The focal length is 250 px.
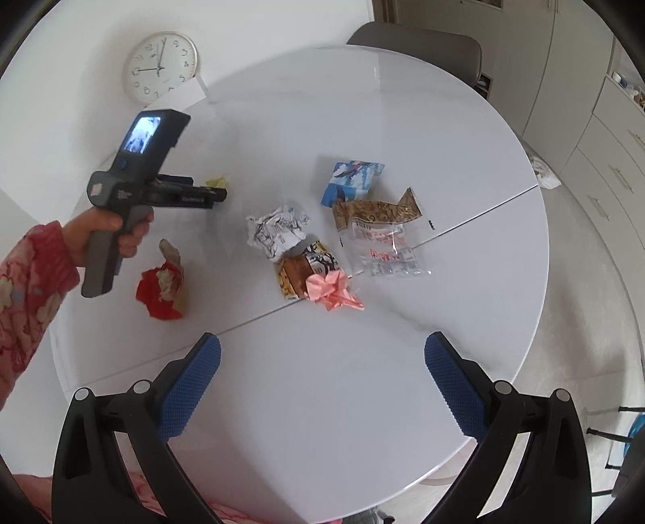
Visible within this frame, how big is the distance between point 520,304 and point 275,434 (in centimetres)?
29.5

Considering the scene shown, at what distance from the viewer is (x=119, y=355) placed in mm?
267

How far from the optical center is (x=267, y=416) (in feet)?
0.70

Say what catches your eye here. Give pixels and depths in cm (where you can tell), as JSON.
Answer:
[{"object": "crumpled white paper", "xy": [278, 232], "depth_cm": 23.8}, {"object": "blue packet", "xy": [351, 181], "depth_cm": 26.9}, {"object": "brown wrapper", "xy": [302, 270], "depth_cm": 24.9}, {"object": "yellow paper", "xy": [216, 180]}, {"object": "red wrapper", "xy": [161, 290], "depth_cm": 26.7}, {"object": "clock", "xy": [159, 67]}]

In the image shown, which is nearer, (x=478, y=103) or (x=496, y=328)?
(x=496, y=328)

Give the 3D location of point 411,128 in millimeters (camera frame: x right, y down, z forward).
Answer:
(145, -224, 341)

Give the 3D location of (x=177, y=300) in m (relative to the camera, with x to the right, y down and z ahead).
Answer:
(-0.169, 0.040, 0.253)

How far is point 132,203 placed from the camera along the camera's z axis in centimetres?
17.5

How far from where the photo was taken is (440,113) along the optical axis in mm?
353

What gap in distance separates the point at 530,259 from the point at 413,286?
0.544 feet

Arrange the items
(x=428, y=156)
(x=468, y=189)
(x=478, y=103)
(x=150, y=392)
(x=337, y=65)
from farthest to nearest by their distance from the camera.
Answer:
(x=337, y=65) > (x=478, y=103) > (x=428, y=156) > (x=468, y=189) > (x=150, y=392)

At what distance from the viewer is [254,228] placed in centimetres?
25.7

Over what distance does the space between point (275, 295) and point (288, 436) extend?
0.493 feet

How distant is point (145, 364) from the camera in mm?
255

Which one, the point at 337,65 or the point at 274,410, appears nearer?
the point at 274,410

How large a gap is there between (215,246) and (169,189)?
11.6 centimetres

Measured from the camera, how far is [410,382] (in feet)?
0.67

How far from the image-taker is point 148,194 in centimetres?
18.5
